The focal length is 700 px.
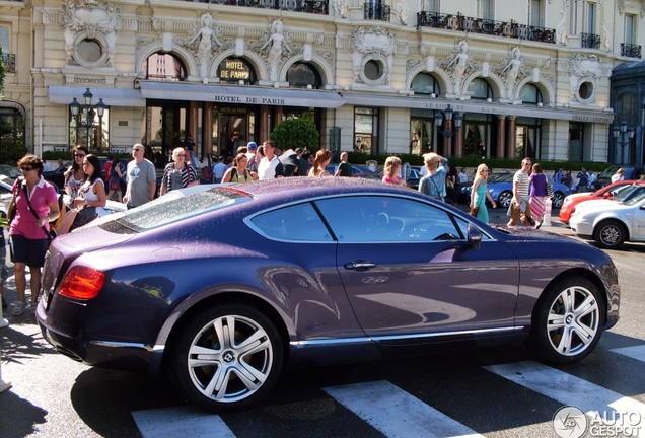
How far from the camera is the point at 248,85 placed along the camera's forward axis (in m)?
32.2

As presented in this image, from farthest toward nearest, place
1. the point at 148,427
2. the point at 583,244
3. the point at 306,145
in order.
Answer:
the point at 306,145 → the point at 583,244 → the point at 148,427

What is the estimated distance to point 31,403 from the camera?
4.95m

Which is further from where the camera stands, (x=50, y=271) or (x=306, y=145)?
(x=306, y=145)

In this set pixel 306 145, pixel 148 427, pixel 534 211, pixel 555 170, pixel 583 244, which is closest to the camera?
pixel 148 427

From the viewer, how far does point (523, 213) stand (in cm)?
1553

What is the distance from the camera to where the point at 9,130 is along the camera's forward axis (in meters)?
32.3

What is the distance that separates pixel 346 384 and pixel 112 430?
5.94 feet

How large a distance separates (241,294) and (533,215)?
1256cm

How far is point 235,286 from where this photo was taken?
4.67m

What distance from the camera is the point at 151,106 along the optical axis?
1273 inches

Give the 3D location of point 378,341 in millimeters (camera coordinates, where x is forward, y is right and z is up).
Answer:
(5148, 416, -903)

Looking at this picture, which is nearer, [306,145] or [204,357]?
[204,357]

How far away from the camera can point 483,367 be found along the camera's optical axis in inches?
231

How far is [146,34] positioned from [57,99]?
5.10 metres

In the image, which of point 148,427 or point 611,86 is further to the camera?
point 611,86

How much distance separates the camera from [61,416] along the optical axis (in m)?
4.67

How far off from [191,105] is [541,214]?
20.3 meters

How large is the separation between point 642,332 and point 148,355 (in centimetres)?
523

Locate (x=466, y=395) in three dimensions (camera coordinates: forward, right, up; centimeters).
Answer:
(516, 106, -131)

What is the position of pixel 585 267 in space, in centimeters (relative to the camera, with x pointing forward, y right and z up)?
(593, 224, -41)

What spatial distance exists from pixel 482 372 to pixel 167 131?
28.9 m

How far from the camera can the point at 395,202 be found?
5461mm
